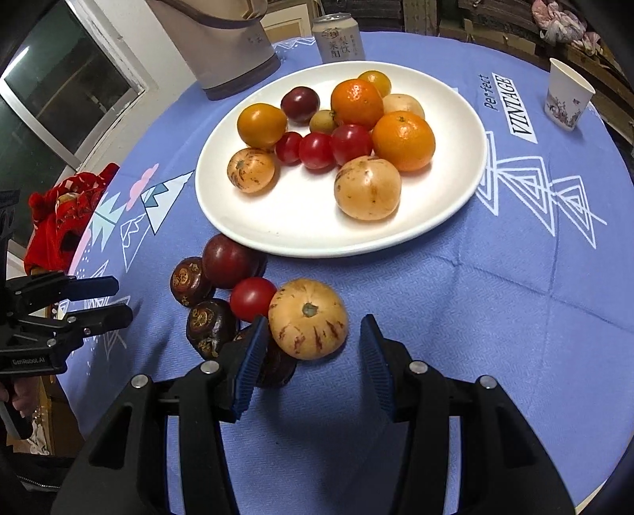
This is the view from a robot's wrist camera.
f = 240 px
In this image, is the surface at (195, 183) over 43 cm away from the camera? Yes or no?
No
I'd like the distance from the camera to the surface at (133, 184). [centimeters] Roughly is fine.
It's about 31 cm away.
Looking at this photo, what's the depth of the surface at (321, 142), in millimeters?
It's about 168 mm away.
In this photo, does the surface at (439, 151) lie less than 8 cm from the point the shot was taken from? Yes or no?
No
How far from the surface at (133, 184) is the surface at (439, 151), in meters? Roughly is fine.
Close to 0.43 m.
